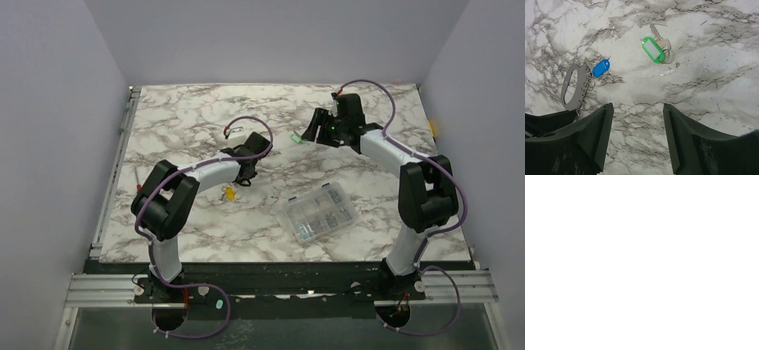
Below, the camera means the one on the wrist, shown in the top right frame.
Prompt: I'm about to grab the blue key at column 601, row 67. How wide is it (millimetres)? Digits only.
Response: 23

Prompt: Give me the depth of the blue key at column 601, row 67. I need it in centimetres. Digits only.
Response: 28.6

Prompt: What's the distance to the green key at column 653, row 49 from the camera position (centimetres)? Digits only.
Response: 22.5

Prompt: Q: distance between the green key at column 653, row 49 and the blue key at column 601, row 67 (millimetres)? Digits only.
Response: 118

